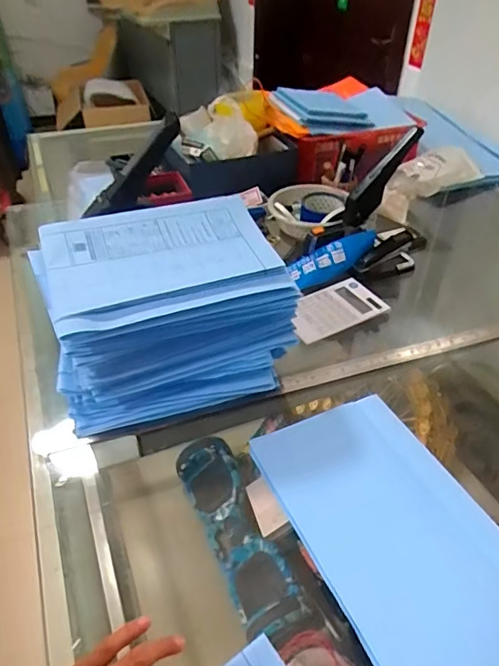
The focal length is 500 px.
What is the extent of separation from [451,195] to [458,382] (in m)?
0.82

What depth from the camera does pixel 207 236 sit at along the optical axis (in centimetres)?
67.8

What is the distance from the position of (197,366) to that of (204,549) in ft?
3.31

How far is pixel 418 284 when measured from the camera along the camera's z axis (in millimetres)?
1645

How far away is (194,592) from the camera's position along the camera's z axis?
1.45 m

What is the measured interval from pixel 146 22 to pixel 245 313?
2254 millimetres

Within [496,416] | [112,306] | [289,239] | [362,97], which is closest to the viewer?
[112,306]

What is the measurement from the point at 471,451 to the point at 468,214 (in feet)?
3.24

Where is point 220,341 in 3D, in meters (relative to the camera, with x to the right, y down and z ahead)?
(-0.040, 0.011, 0.681)

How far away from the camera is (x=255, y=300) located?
2.080 feet

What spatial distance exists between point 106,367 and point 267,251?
0.26m

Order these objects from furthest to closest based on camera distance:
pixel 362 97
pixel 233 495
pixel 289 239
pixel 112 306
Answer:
pixel 233 495
pixel 362 97
pixel 289 239
pixel 112 306

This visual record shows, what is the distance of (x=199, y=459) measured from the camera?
1.55 m

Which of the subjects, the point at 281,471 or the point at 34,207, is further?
the point at 34,207

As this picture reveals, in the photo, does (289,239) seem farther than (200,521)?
No

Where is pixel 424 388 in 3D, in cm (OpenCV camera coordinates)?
(49.9, 15.8, 142.3)

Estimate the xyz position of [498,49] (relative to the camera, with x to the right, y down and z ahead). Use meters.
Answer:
(0.646, -0.733, 1.294)

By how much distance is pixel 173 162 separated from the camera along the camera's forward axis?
1099 millimetres

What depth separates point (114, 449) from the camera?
2.240 feet

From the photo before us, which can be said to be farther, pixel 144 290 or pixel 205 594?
pixel 205 594

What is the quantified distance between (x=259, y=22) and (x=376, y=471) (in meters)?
2.32

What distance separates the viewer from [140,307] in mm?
601

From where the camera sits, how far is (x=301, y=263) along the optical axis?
3.215 feet
